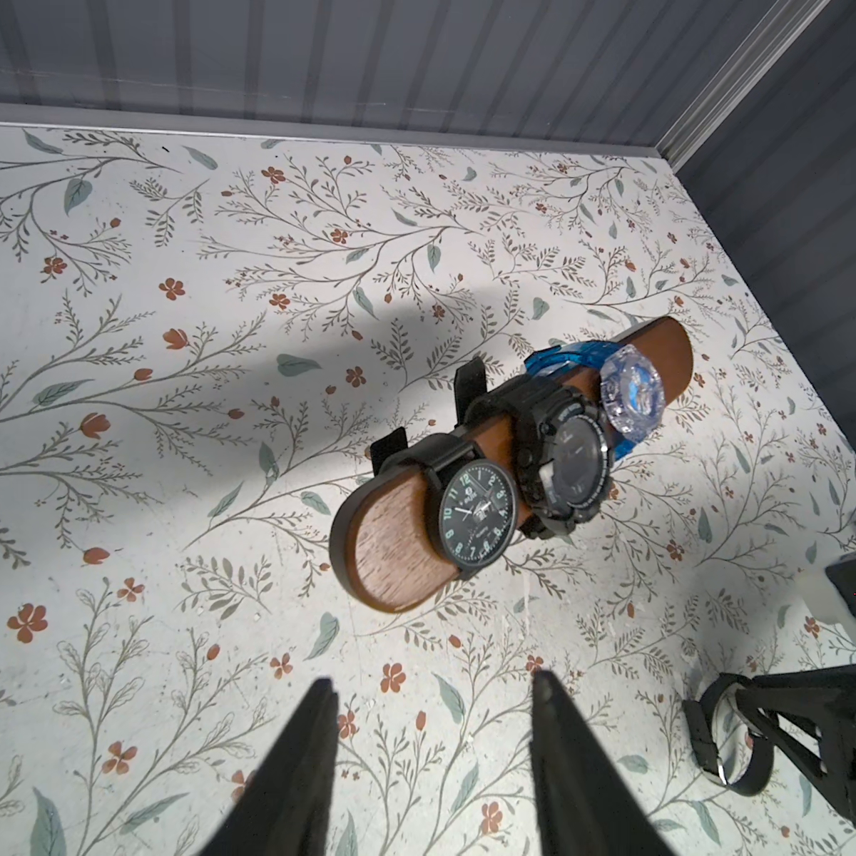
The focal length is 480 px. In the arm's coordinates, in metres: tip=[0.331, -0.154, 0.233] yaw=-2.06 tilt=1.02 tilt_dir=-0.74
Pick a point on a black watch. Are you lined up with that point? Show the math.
Black watch: pixel (471, 501)
Going straight down, the gripper lands at: (280, 706)
Offset right in the picture: about 0.040 m
Offset up in the picture: about 0.062 m
Picture right, in the arm's axes = (cos(yaw), sin(yaw)) = (cos(-2.06), sin(-2.06)) = (-0.470, -0.883)
Picture up, in the arm's axes = (-sin(yaw), cos(yaw)) = (0.883, -0.470)
Move = offset right * picture right + offset up * picture up = 0.040 * (-0.470, -0.883) + 0.062 * (0.883, -0.470) = (0.036, -0.064) m
New position = tip + move = (0.331, -0.154) + (0.036, -0.064) = (0.367, -0.218) m
Length of the move = sqrt(0.036^2 + (-0.064)^2) = 0.073 m
Lined up (within 0.02 m)? 0.073 >= 0.02, so no
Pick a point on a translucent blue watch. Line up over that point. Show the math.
Translucent blue watch: pixel (633, 384)
Going straight down, the gripper lands at: (280, 706)
Offset right in the picture: about 0.124 m
Offset up in the picture: about 0.125 m
Picture right, in the arm's axes = (cos(yaw), sin(yaw)) = (cos(-2.06), sin(-2.06)) = (-0.470, -0.883)
Picture up, in the arm's axes = (-sin(yaw), cos(yaw)) = (0.883, -0.470)
Move = offset right * picture right + offset up * picture up = 0.124 * (-0.470, -0.883) + 0.125 * (0.883, -0.470) = (0.052, -0.168) m
New position = tip + move = (0.331, -0.154) + (0.052, -0.168) = (0.383, -0.322) m
Length of the move = sqrt(0.052^2 + (-0.168)^2) = 0.176 m
Already lined up (within 0.02 m)? 0.176 >= 0.02, so no
